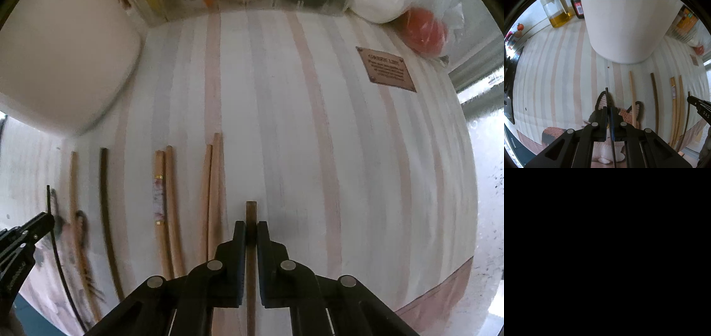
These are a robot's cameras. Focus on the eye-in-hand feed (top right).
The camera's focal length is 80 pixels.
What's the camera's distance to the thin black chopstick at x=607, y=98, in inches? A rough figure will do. Roughly 6 in
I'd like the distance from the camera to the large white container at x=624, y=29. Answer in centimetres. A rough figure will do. Roughly 7 cm
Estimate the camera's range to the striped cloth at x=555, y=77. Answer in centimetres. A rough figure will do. Roughly 15 cm
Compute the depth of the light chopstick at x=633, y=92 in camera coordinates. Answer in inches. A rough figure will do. Roughly 6 in
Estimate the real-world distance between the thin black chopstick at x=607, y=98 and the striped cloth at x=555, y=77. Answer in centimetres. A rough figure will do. Roughly 13 cm
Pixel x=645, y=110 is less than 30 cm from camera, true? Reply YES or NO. YES
